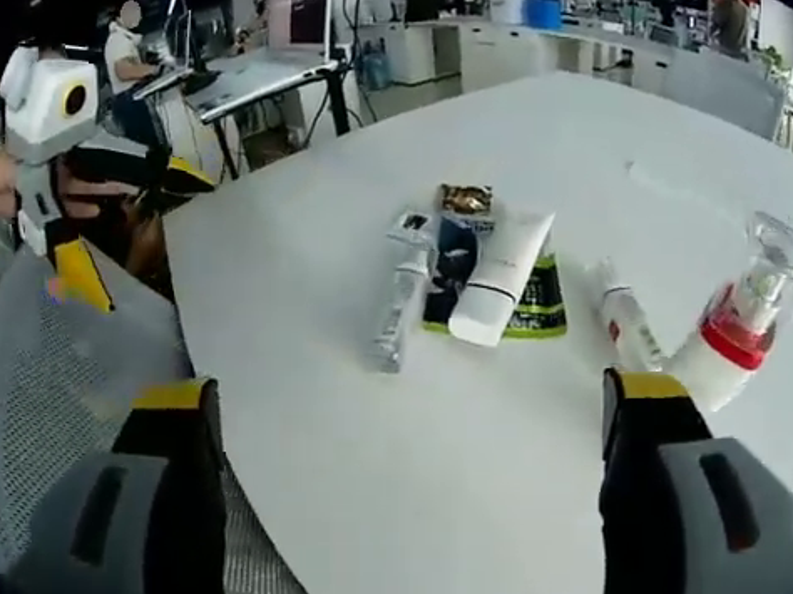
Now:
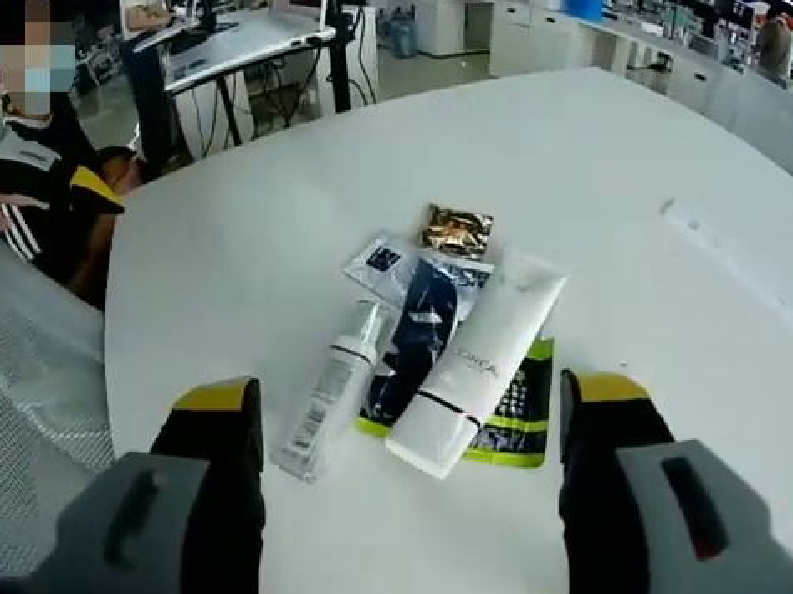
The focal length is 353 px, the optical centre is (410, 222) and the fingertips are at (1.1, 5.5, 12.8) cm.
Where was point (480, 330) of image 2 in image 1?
[499, 245]
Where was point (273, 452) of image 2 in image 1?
[365, 348]
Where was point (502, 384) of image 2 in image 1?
[522, 275]
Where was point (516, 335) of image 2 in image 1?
[525, 247]
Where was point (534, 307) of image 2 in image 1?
[535, 231]
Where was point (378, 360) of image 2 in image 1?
[430, 279]
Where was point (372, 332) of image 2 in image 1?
[422, 258]
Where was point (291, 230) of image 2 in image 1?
[334, 215]
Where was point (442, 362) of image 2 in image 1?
[476, 269]
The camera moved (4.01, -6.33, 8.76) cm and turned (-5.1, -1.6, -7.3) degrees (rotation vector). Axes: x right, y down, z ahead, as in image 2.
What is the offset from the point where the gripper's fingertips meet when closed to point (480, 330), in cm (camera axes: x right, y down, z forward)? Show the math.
Same point in image 1: (499, 245)
Lens distortion: small
Without the rotation = (499, 245) rotated by (5.1, 1.6, 7.3) degrees = (508, 225)
Shift in y = 225 - 330 = -105 px
Pixels from centre = 225 - 222 = 3 px
Depth = (focal length × move down - pixels from centre × move ahead) / shift = (353 × (-6.33) - 3 × 8.76) / (-105) = (-2234.49 - 26.28) / (-105) = -2260.77 / (-105) = 21.5 cm
Right of the camera ≈ 4.5 cm
Down from the camera ≈ 6.9 cm
Offset = (right, down, depth) - fingertips = (4.5, 6.9, 21.5) - (1.1, 5.5, 12.8) = (3.4, 1.4, 8.7) cm
Between the fingers? no
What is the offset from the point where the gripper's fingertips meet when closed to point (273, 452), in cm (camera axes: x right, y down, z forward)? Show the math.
Same point in image 1: (365, 348)
Lens distortion: too large to triangulate
Depth by eye ≈ 14.9 cm
Right of the camera ≈ -7.3 cm
Down from the camera ≈ 12.3 cm
Offset = (right, down, depth) - fingertips = (-7.3, 12.3, 14.9) - (1.1, 5.5, 12.8) = (-8.4, 6.8, 2.1) cm
Between the fingers? no
